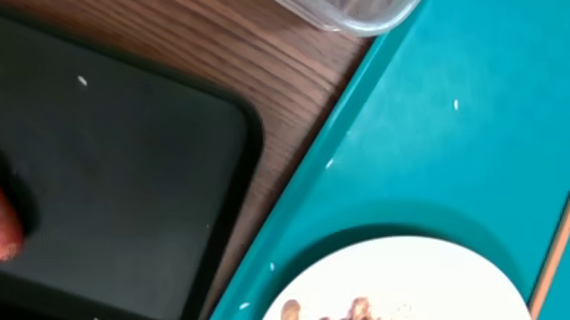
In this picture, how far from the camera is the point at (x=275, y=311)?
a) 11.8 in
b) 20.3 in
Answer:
a
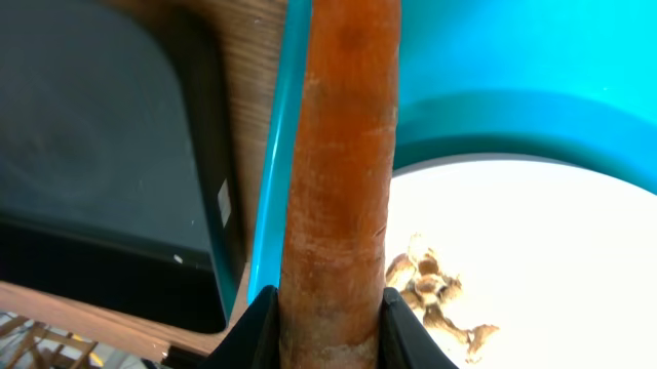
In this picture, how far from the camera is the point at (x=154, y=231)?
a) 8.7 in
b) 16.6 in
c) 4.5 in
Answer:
a
